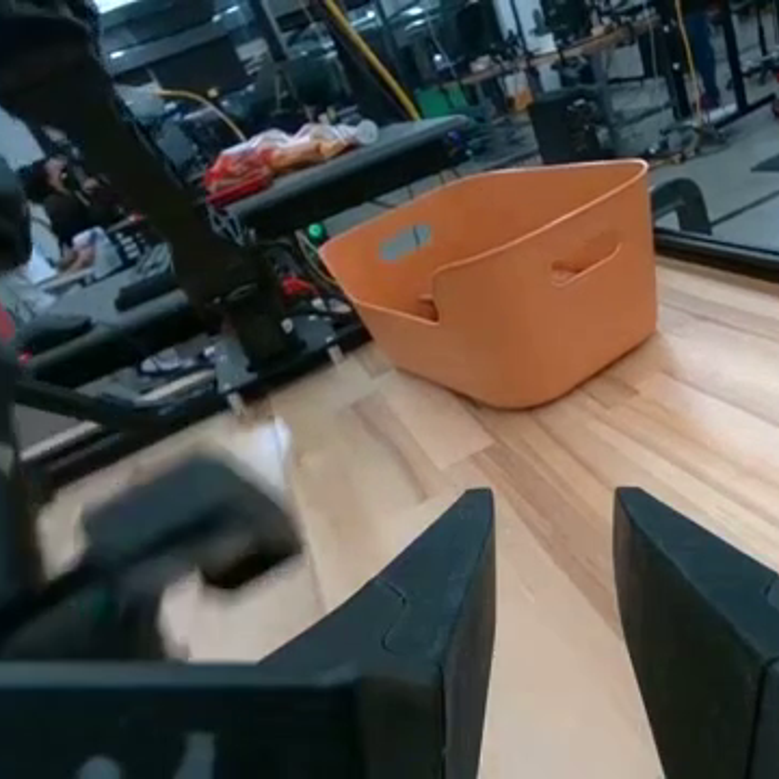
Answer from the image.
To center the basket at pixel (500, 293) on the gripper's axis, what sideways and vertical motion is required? It's 1 cm to the left and 4 cm down.
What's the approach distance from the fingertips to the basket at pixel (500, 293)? 34 cm or so.
